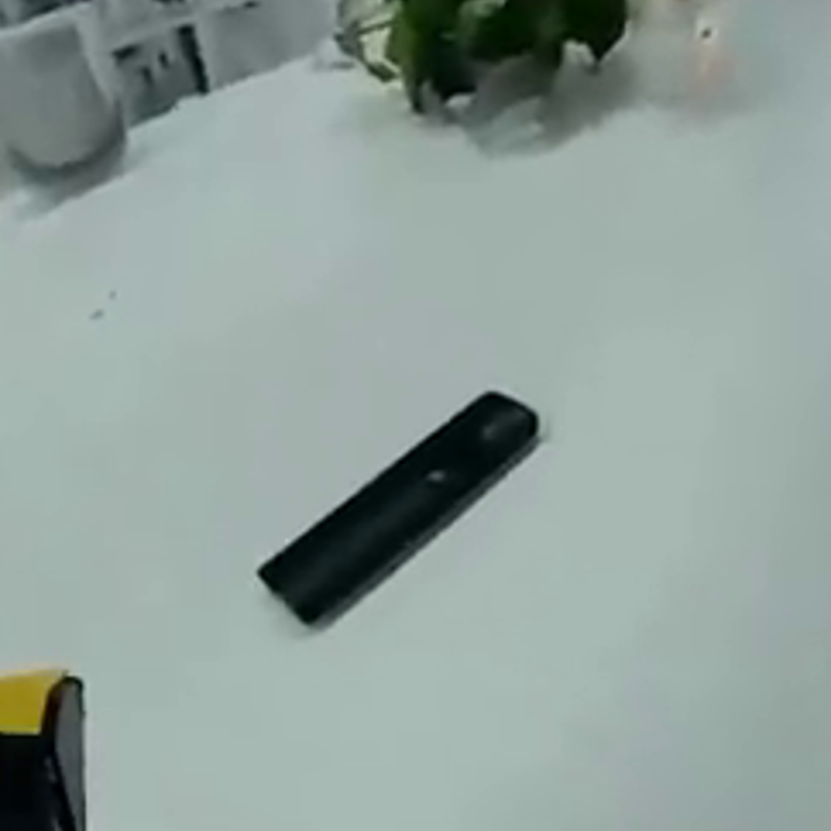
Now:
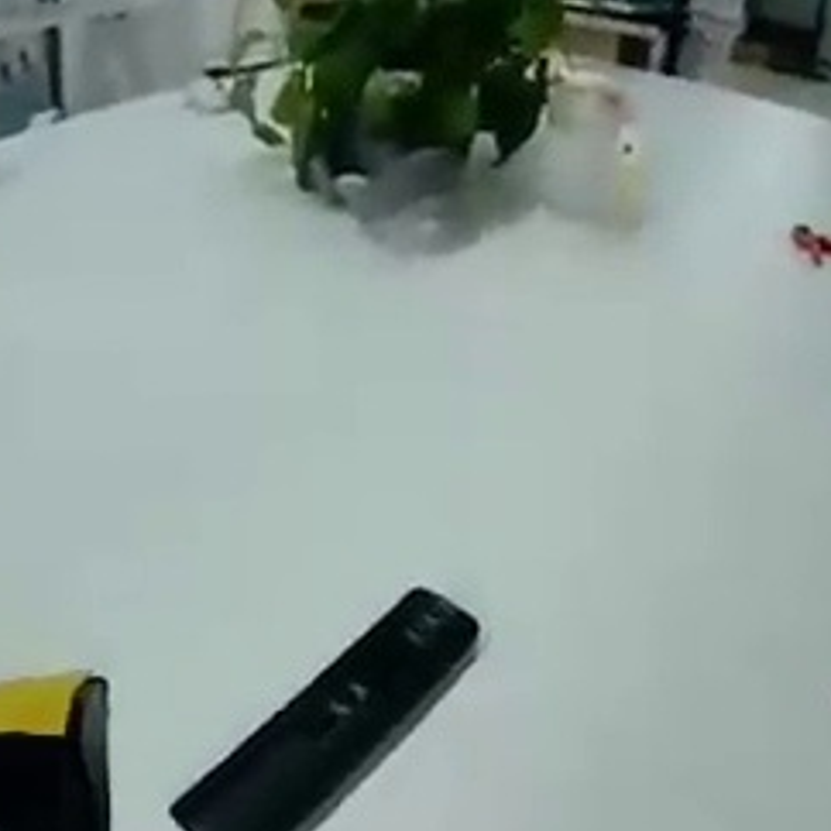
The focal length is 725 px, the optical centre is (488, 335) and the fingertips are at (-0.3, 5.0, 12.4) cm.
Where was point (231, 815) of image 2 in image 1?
[309, 576]
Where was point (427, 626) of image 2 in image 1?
[495, 423]
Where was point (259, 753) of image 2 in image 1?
[337, 527]
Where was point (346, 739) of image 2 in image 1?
[413, 514]
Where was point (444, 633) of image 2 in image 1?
[509, 427]
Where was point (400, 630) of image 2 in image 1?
[470, 426]
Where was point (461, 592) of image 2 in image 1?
[527, 394]
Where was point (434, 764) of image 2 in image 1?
[496, 531]
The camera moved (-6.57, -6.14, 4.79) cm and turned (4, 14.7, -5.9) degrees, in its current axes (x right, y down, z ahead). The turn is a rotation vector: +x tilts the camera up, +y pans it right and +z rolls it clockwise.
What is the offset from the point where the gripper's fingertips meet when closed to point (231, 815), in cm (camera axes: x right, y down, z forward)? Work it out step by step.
Same point in image 1: (309, 576)
Lens distortion: too large to triangulate
Estimated depth: about 20.1 cm
Right of the camera: about -9.0 cm
Down from the camera: about 16.8 cm
Offset = (right, down, depth) - fingertips = (-9.0, 16.8, 20.1) - (-0.3, 5.0, 12.4) = (-8.7, 11.8, 7.7) cm
Is that point where the fingertips would close? no
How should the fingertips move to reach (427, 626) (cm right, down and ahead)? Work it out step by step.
Same point in image 1: (495, 423)
Lens distortion: too large to triangulate
Estimated depth: about 28.6 cm
Right of the camera: about -2.6 cm
Down from the camera: about 12.2 cm
Offset = (right, down, depth) - fingertips = (-2.6, 12.2, 28.6) - (-0.3, 5.0, 12.4) = (-2.3, 7.2, 16.2) cm
Is that point where the fingertips would close? no
